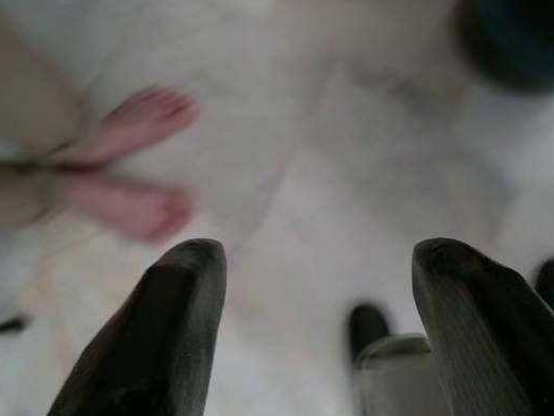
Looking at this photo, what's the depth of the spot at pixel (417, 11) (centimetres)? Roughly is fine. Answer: 78 centimetres.
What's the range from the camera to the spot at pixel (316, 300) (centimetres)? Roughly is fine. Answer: 63 centimetres.
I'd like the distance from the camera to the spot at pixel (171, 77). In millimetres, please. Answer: 754 millimetres.
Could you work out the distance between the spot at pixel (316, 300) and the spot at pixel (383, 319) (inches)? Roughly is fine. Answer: 4 inches.
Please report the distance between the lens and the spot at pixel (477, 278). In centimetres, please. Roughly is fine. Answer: 7 centimetres.
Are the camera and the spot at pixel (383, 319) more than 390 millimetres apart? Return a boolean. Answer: True
